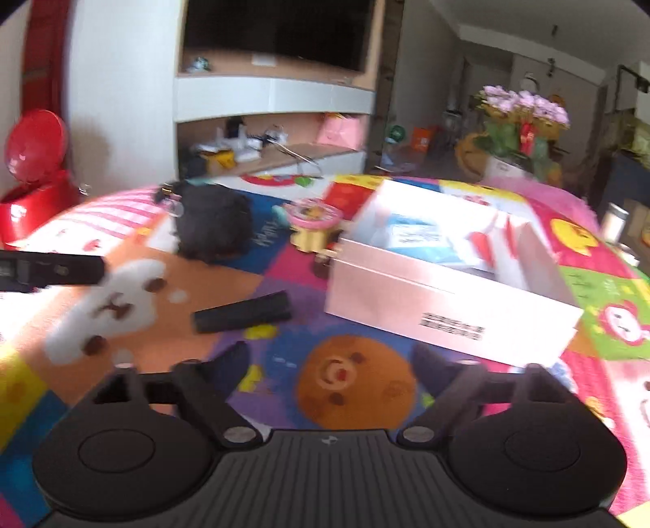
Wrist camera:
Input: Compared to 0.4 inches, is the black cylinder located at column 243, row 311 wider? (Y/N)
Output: Y
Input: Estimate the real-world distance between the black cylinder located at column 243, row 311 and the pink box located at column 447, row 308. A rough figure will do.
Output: Approx. 6 inches
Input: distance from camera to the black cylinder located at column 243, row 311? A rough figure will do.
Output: Approx. 8 inches
